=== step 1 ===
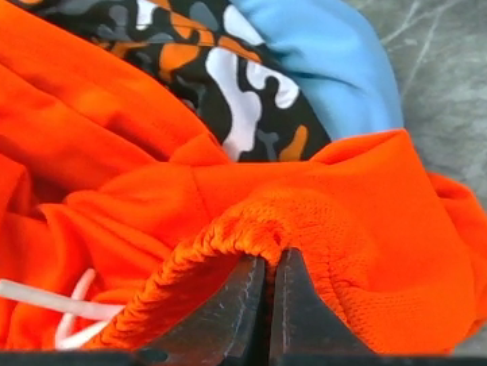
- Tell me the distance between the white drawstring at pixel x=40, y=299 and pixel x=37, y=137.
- 85 millimetres
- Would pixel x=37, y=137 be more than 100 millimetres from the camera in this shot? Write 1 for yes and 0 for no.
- 1
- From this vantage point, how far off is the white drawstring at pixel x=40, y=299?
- 236 millimetres
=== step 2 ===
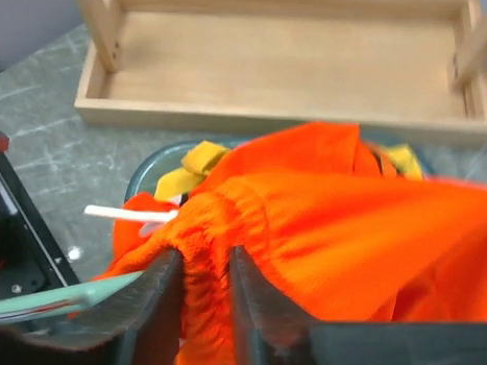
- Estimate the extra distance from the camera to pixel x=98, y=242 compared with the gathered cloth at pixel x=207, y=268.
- 392 millimetres
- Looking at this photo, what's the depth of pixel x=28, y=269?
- 514 millimetres
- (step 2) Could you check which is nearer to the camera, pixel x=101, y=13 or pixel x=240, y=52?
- Pixel x=101, y=13
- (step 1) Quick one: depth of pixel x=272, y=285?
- 116 millimetres
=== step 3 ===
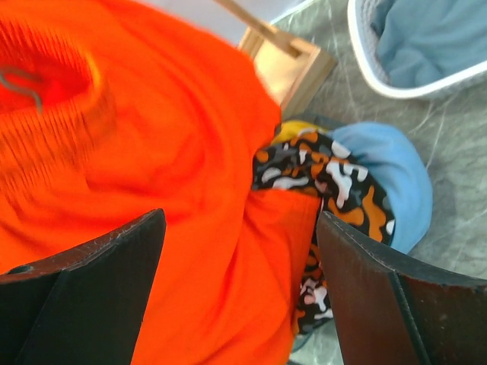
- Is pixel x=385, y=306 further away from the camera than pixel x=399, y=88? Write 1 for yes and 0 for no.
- 0
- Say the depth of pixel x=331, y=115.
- 548 millimetres
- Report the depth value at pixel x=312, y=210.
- 383 millimetres
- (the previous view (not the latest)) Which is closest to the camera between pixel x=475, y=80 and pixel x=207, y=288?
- Pixel x=207, y=288
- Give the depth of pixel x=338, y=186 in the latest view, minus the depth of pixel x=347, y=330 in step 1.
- 276 millimetres
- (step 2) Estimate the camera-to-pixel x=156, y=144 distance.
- 595 millimetres
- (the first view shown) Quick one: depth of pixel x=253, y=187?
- 235 millimetres
